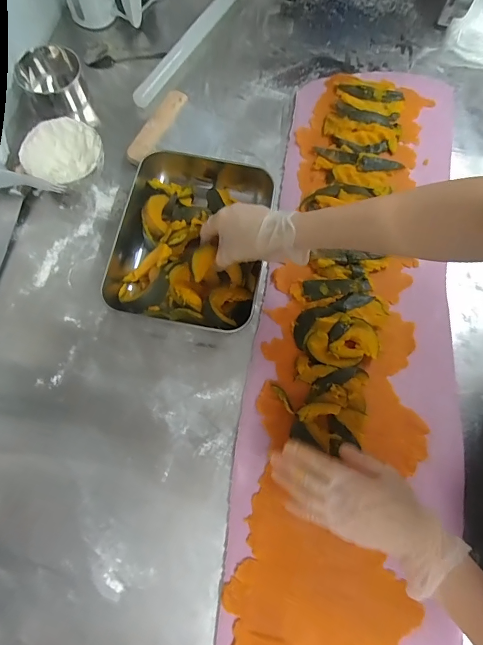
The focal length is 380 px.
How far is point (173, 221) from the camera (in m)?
0.507
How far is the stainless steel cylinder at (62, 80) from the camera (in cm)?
61.7
